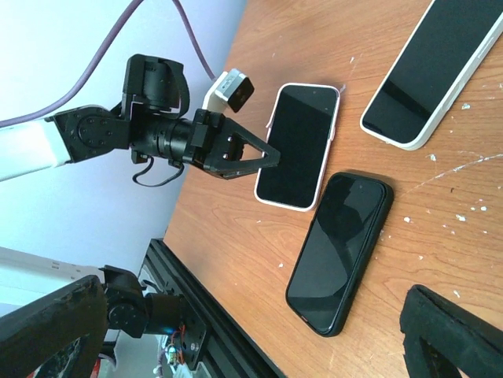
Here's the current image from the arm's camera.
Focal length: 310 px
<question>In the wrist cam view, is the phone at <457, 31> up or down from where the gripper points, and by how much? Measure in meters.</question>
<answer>up by 0.070m</answer>
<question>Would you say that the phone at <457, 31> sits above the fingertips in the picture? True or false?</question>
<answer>true</answer>
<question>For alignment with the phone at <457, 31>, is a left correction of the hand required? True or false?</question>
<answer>false</answer>
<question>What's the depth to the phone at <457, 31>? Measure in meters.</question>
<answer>around 0.256m</answer>
